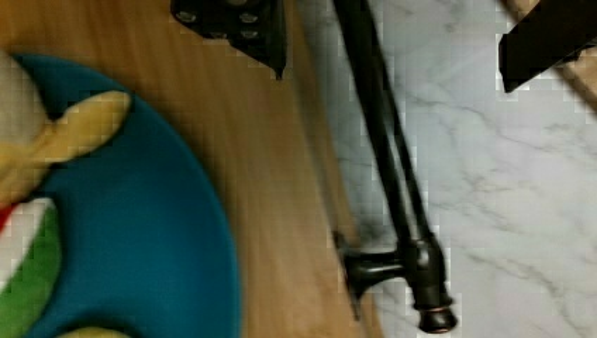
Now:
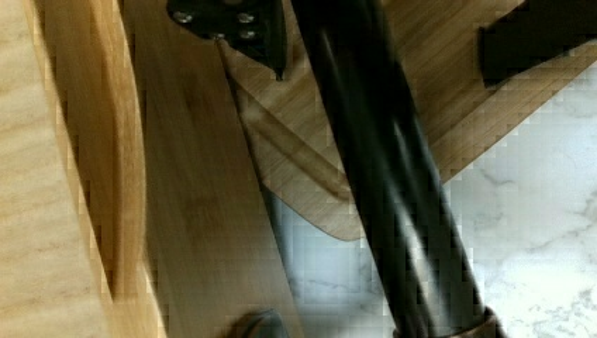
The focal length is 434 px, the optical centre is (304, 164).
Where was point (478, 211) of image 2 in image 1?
out of view
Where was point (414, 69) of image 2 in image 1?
out of view
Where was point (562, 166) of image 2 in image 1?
out of view
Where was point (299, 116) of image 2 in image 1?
out of view
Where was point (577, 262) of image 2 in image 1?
out of view
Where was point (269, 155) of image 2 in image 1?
out of view
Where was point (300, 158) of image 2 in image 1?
out of view
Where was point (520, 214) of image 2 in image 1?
out of view
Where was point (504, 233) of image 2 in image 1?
out of view
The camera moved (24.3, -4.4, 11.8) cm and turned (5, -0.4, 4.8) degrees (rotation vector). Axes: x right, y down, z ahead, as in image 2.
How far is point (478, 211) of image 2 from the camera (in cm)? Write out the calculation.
In image 1: out of view, so can't triangulate
Estimated depth ≈ 18.4 cm
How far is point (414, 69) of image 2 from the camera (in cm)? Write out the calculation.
In image 1: out of view, so can't triangulate
Estimated depth ≈ 18.6 cm
